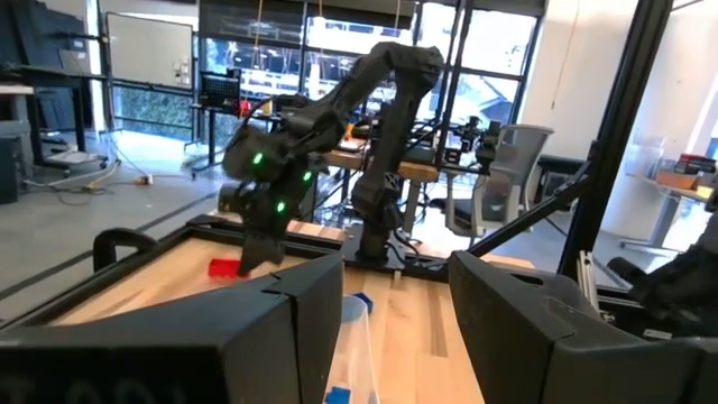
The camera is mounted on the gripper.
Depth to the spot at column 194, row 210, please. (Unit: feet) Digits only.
10.1
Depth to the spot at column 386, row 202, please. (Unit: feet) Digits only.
2.2
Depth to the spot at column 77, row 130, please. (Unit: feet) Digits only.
12.0
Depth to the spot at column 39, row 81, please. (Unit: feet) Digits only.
10.5
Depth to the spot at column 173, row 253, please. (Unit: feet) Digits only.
2.1
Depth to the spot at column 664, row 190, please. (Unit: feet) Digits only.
11.2
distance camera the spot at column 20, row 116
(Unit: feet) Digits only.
9.6
